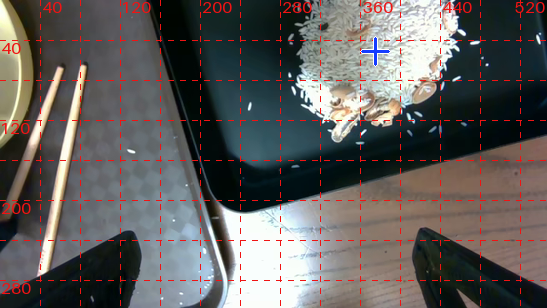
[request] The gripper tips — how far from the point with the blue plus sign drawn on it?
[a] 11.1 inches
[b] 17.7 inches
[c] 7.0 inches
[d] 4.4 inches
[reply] [c]
